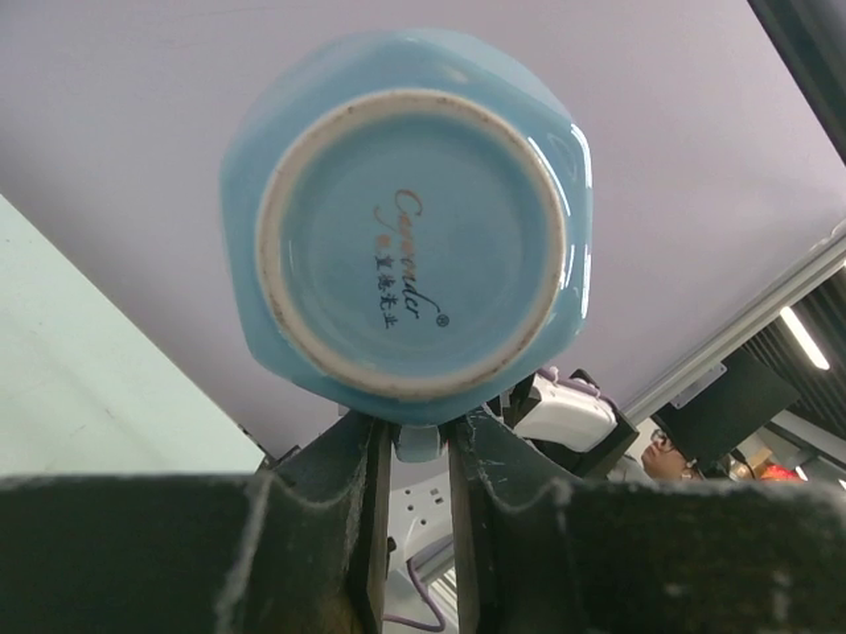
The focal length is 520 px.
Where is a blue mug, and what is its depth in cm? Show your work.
Position in the image: (406, 198)
Endpoints: (397, 32), (420, 425)
Apparent size = sqrt((420 - 397)^2 + (425 - 32)^2) = 394 px
Real size: about 6.7 cm
Depth = focal length * real size / apparent size = 520 * 6.7 / 394 = 8.8 cm
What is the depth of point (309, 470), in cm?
8.0
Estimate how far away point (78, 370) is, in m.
0.538
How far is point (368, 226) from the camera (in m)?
0.084
